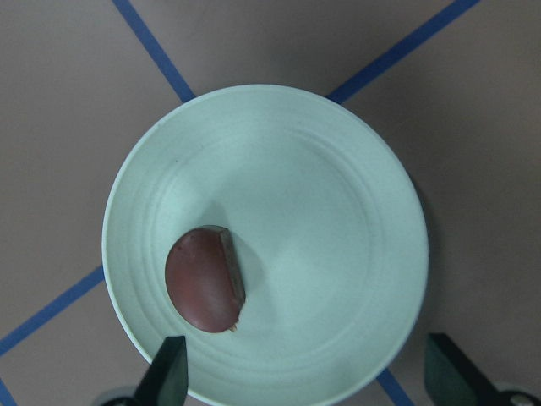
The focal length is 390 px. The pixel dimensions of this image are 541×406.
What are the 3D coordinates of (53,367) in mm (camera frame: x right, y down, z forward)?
(-159, 119, 280)

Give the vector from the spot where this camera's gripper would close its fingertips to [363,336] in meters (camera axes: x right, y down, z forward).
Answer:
(0.044, 0.025, 0.083)

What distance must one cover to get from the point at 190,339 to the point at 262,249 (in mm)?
76

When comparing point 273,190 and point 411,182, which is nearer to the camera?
point 411,182

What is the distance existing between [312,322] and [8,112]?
0.857 feet

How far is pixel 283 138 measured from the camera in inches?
9.98

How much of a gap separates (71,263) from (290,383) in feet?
0.565

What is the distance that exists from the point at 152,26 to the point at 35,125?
0.109 m

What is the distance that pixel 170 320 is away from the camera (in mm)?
260

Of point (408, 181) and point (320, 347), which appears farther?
point (320, 347)

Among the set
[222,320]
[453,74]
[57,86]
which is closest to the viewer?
[222,320]

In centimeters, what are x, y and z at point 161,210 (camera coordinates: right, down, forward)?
(-7.5, 0.5, 26.2)

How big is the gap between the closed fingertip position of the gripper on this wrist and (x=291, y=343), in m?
0.100

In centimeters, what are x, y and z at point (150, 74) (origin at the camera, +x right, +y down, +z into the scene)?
(-8.5, -8.8, 26.9)

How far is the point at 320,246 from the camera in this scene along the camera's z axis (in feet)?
0.832

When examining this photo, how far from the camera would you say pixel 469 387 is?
0.113 meters

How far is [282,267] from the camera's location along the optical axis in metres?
0.257

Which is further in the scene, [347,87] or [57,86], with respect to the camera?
[57,86]

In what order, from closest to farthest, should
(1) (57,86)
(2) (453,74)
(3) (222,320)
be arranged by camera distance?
(3) (222,320)
(2) (453,74)
(1) (57,86)

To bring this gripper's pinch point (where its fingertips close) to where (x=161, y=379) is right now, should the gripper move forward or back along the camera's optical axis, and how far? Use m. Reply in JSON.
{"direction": "back", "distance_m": 0.045}

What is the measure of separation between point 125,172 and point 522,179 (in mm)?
247

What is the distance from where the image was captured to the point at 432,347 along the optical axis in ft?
0.457

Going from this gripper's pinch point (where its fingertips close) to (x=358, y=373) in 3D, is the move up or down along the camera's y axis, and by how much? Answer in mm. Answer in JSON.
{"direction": "down", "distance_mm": 44}

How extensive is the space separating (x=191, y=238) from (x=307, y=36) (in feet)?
0.492

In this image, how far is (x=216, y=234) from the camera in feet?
0.753

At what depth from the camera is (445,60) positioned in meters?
0.247

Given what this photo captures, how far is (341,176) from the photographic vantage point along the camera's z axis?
0.823 feet
